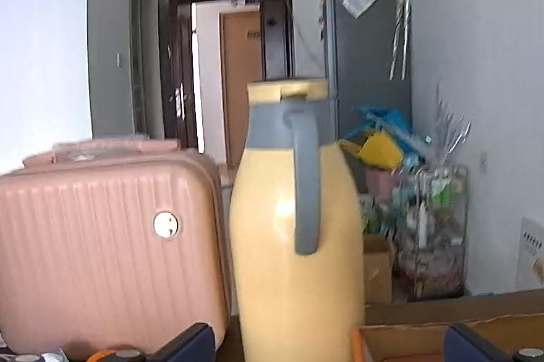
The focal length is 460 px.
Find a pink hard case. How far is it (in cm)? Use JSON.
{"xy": [99, 248], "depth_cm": 43.6}
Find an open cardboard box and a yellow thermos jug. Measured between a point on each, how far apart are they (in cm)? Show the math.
Open cardboard box: pixel (519, 328), depth ≈ 45.4 cm
Yellow thermos jug: pixel (297, 235), depth ≈ 39.3 cm
Difference in the image plane ≈ 25.2 cm
Depth difference = 45.4 - 39.3 = 6.1 cm
Distance = sqrt(difference in the image plane^2 + depth difference^2) = sqrt(25.2^2 + 6.1^2) = 25.9 cm
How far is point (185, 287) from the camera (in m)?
0.46
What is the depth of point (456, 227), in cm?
212.7
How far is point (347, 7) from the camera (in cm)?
275.4
